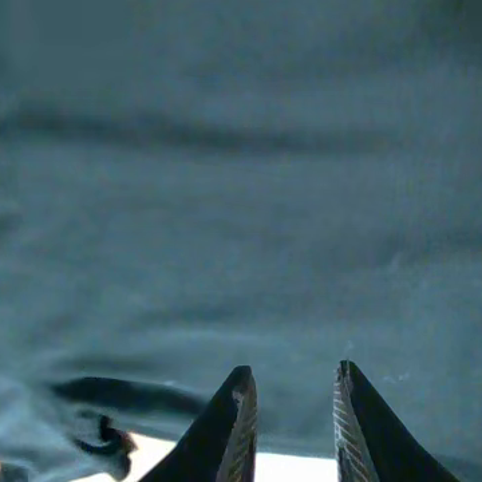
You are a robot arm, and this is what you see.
Looking at the wrist camera feed, what's the up/down separation between the black T-shirt near 205,186 and the gripper's pointing line?
Answer: up 3 millimetres
Give the depth of the black T-shirt near 205,186 relative to the camera.
[1] 406 millimetres
[2] 122 millimetres
[3] 223 millimetres
Answer: [3] 223 millimetres
The black T-shirt near 205,186, left or right of the fingertips, and how much?
[1] right 45 millimetres
[2] left 45 millimetres
Answer: [2] left 45 millimetres
